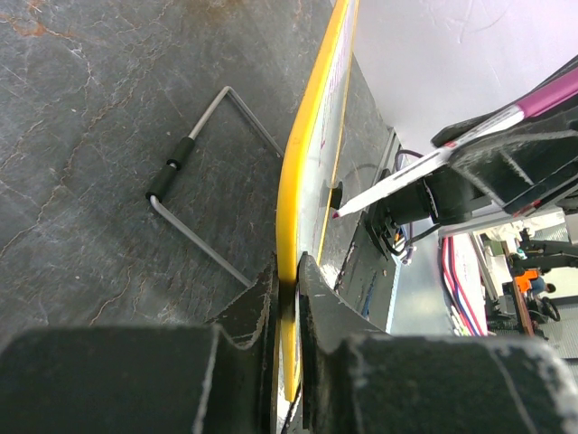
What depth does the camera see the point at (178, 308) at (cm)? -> 21.6 centimetres
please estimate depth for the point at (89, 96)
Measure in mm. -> 205 millimetres
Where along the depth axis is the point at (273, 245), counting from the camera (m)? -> 0.313 metres
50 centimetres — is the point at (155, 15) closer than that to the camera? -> yep
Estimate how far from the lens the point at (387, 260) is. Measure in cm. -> 53.4 centimetres
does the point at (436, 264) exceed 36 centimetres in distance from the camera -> yep
